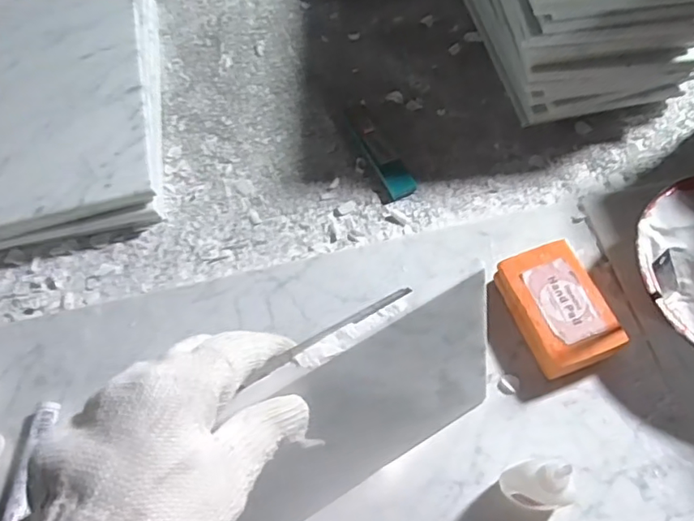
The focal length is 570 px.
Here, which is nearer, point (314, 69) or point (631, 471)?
point (631, 471)

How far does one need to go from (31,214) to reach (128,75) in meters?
0.161

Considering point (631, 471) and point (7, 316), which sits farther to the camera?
point (7, 316)

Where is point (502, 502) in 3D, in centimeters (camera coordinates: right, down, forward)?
(10.3, 16.1, 37.2)

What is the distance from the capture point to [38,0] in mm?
615

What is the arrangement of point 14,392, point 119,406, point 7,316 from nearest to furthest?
point 119,406 → point 14,392 → point 7,316

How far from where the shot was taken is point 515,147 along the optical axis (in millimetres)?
535

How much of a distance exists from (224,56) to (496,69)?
295 mm

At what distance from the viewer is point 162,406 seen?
21.9 cm

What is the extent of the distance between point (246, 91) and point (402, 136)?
0.582 ft

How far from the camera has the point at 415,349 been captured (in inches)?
12.36

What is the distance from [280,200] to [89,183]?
0.523 ft

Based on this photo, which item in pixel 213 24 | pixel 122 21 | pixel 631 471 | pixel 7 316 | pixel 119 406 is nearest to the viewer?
pixel 119 406

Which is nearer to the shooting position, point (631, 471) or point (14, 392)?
point (631, 471)

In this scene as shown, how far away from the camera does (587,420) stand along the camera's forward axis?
1.281 feet

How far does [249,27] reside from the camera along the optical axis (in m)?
0.651

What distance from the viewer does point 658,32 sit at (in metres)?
0.455

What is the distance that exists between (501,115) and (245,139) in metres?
0.255

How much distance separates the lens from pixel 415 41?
2.051 ft

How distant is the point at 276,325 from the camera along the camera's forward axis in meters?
0.455

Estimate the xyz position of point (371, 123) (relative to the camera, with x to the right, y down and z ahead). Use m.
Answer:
(0.025, -0.134, 0.554)

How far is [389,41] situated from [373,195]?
8.46 inches

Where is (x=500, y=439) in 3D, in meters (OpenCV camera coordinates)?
(0.108, 0.126, 0.394)
